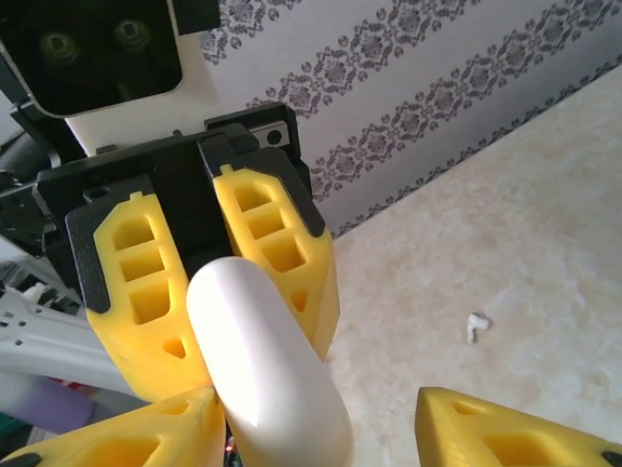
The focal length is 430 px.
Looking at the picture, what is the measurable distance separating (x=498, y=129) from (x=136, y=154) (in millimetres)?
680

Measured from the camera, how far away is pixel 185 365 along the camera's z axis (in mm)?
101

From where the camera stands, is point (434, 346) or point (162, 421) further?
point (434, 346)

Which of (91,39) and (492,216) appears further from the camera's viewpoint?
(492,216)

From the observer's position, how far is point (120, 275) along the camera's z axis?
0.113m

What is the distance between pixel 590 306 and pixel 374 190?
1.290 feet

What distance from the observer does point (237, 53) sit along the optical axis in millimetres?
570

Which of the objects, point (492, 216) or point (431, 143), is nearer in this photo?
point (492, 216)

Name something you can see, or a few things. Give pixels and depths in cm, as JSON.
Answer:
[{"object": "counter", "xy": [580, 254], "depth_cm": 43.8}]

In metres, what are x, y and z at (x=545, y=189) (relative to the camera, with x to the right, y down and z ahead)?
(0.292, -0.054, 0.520)

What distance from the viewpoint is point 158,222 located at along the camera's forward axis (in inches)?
4.87

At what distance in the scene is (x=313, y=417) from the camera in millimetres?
79

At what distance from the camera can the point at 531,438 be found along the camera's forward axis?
0.068 meters

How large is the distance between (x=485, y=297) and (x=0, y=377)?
695 millimetres

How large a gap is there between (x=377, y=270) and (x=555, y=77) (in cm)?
42.1

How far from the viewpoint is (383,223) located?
0.649 meters

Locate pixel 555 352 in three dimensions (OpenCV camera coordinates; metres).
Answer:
(0.230, 0.112, 0.388)

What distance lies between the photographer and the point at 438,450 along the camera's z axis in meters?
0.076
